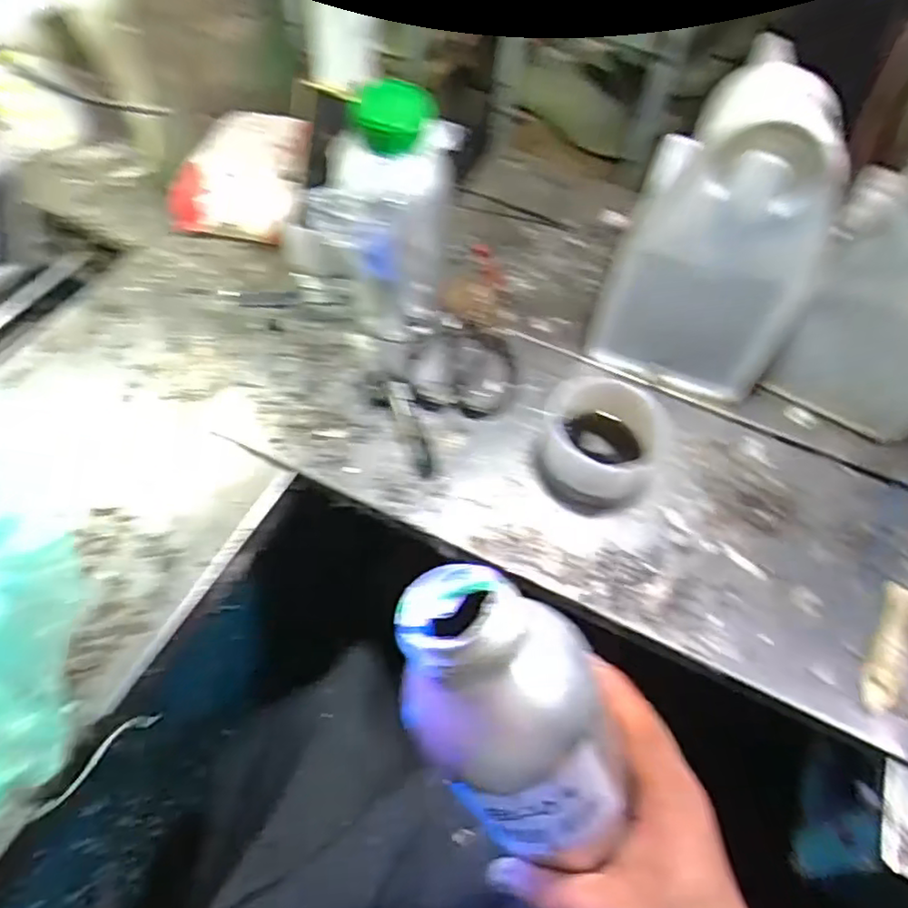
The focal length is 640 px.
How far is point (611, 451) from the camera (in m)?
0.510
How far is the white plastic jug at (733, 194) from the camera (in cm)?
54.5
